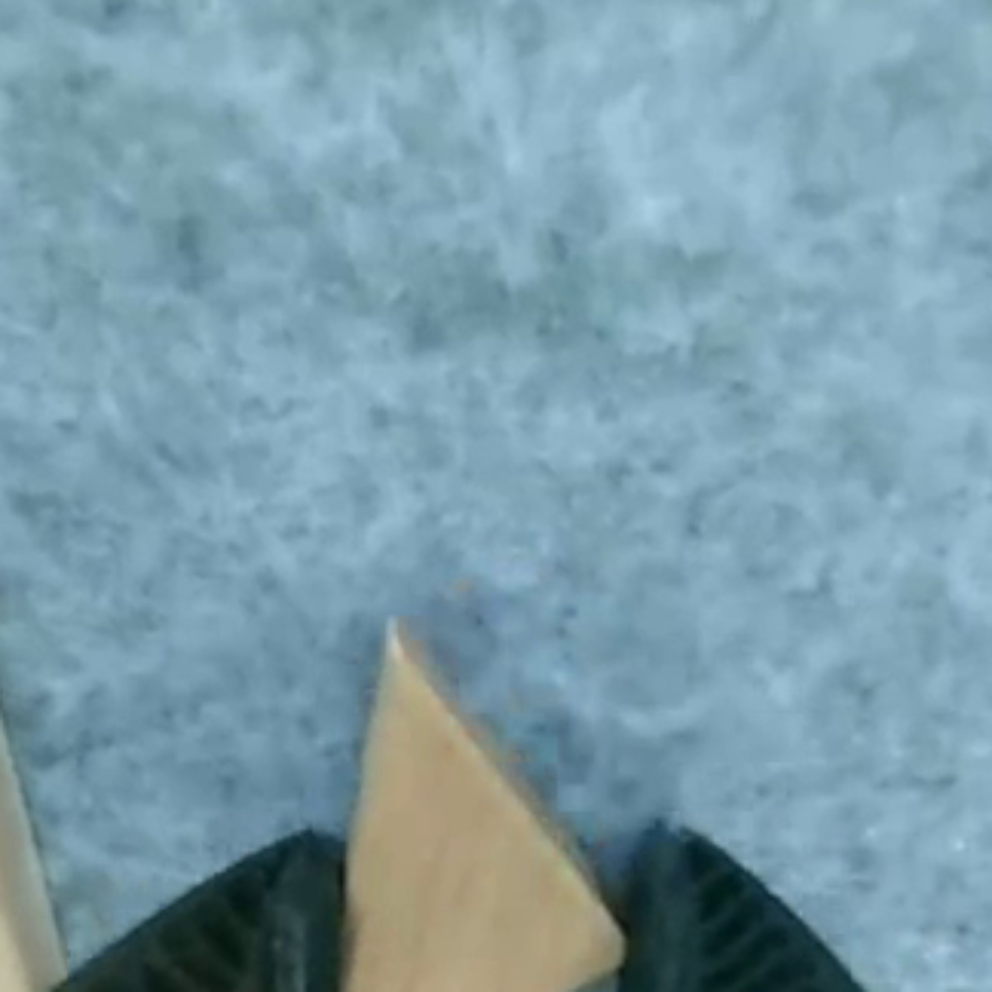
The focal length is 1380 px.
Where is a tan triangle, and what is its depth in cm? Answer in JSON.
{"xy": [482, 923], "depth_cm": 11.0}
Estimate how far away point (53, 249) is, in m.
0.099
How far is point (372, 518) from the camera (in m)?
0.106
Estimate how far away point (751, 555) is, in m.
0.107
